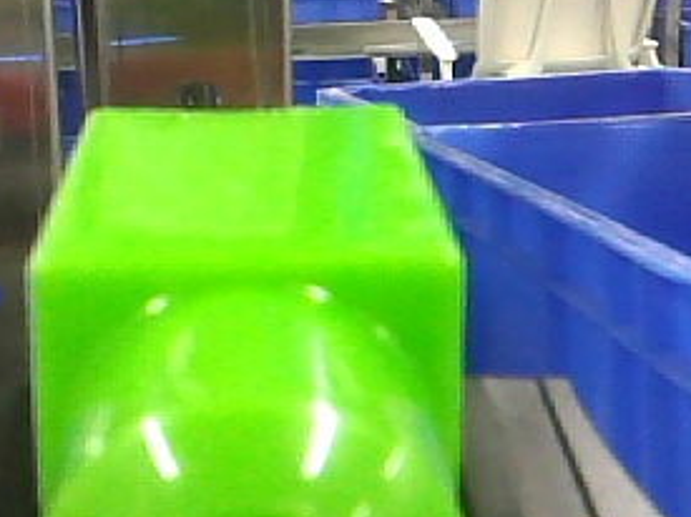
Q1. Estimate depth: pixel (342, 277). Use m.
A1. 0.094

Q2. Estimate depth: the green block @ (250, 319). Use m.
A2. 0.090

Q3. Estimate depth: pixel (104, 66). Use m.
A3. 0.279

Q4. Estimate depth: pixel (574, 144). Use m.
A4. 0.702

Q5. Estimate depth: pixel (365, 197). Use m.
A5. 0.102

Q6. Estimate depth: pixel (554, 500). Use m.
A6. 0.095

